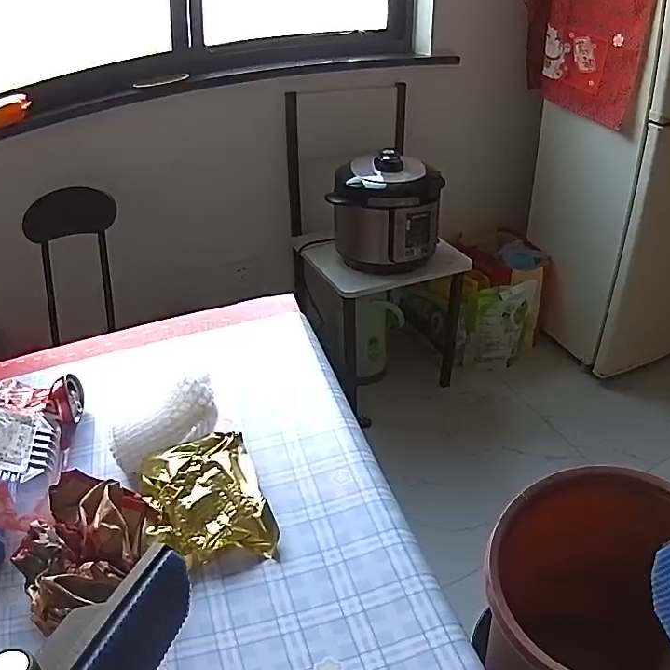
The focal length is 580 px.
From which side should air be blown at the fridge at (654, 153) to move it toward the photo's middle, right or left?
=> right
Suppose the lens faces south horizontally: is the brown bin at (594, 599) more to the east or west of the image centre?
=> west
